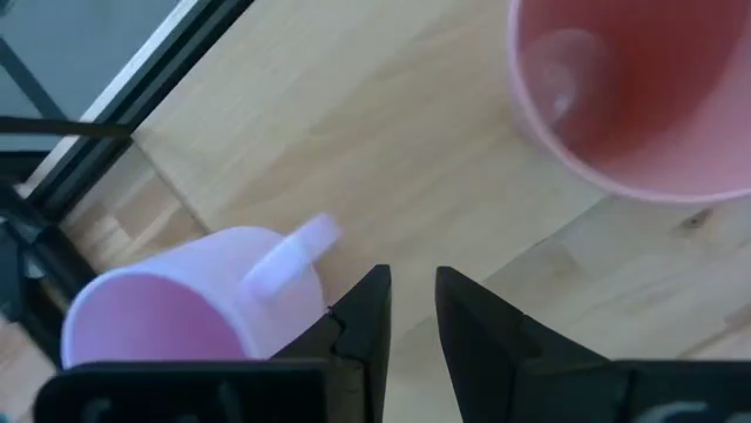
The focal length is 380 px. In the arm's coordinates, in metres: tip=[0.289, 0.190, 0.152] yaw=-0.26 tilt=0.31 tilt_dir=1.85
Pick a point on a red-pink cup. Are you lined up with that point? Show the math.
Red-pink cup: at (635, 95)
Spot straight below the gripper: (429, 228)
Error right in the image ≈ 0.098 m
Error up in the image ≈ 0.068 m
Image right, in the arm's axes = (cos(yaw), sin(yaw)) = (cos(-0.26), sin(-0.26)) = (0.966, -0.257)
Image up, in the arm's axes = (-sin(yaw), cos(yaw)) = (0.257, 0.966)
Move = error right * image right + error up * image up = 0.098 * (0.966, -0.257) + 0.068 * (0.257, 0.966) = (0.112, 0.041) m
Target = tip + move = (0.289, 0.190) + (0.112, 0.041) = (0.401, 0.231) m
Length of the move = sqrt(0.112^2 + 0.041^2) = 0.119 m
Lined up (within 0.02 m)? 0.119 >= 0.02, so no
